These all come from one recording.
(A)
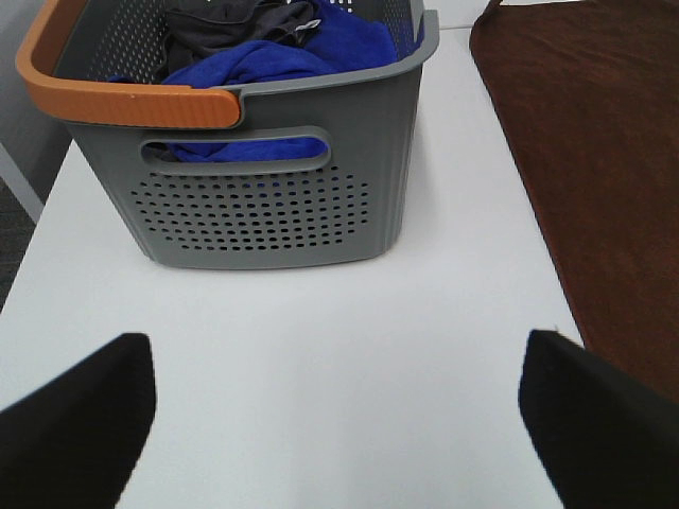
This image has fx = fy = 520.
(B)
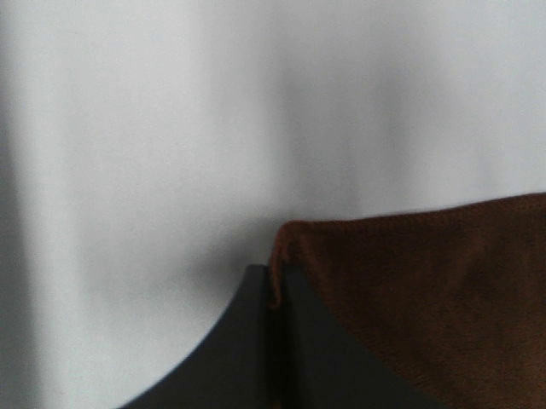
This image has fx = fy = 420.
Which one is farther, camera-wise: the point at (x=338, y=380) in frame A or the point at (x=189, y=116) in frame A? the point at (x=338, y=380) in frame A
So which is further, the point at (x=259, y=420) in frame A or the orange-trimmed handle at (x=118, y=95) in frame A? the point at (x=259, y=420) in frame A
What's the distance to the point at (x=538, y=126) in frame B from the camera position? about 15.9 cm
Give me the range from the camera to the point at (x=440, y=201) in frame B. about 16.0 cm
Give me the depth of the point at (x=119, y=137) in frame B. about 16.0 cm
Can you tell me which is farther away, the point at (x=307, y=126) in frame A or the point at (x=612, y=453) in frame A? the point at (x=307, y=126) in frame A
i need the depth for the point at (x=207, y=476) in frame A about 34.2 cm
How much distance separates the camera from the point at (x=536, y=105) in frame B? about 15.9 cm
